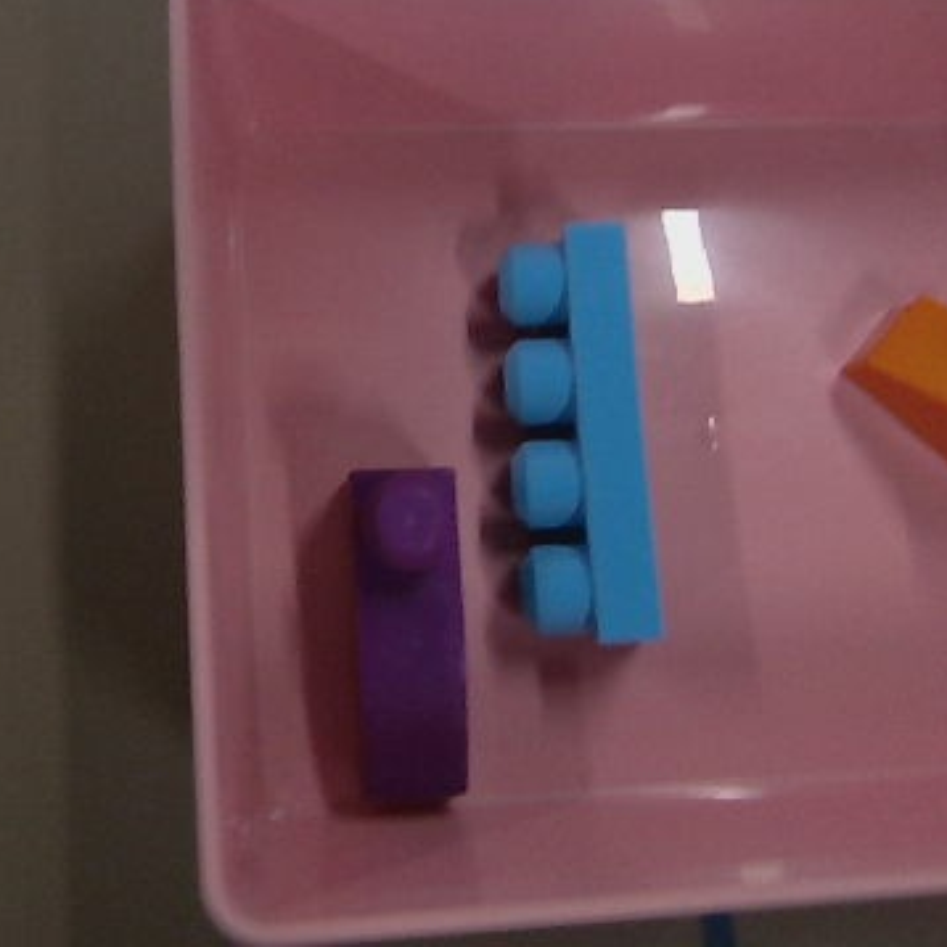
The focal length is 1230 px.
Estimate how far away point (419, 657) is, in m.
0.343
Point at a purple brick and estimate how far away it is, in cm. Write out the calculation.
Location: (413, 702)
Endpoints: (403, 468), (418, 801)
Size in the image = √((418 − 403)² + (801 − 468)²) = 333 px
True size ≈ 9.7 cm
Depth = focal length × true size ÷ size in the image = 1230 × 9.7 ÷ 333 = 35.8 cm
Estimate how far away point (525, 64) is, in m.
0.381
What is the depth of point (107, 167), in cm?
40.9
